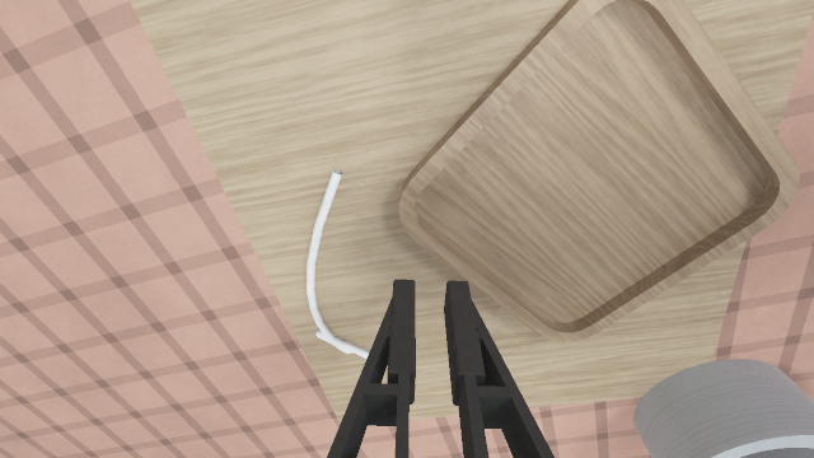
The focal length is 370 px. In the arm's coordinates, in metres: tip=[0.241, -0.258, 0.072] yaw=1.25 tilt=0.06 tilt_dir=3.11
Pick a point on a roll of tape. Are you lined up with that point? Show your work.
Roll of tape: pixel (726, 414)
Spot straight below the gripper: (428, 248)
Error right in the picture ≈ 0.172 m
Error up in the picture ≈ -0.089 m
Picture right, in the arm's axes = (cos(yaw), sin(yaw)) = (cos(1.25), sin(1.25)) = (0.315, 0.949)
Picture up, in the arm's axes = (-sin(yaw), cos(yaw)) = (-0.949, 0.315)
Move = error right · picture right + error up · picture up = 0.172 · (0.315, 0.949) + (-0.089) · (-0.949, 0.315) = (0.139, 0.135) m
Goal = tip + move = (0.241, -0.258) + (0.139, 0.135) = (0.380, -0.123) m
Distance to move = √(0.139² + 0.135²) = 0.194 m
Lined up (within 0.02 m)? 0.194 ≥ 0.02, so no
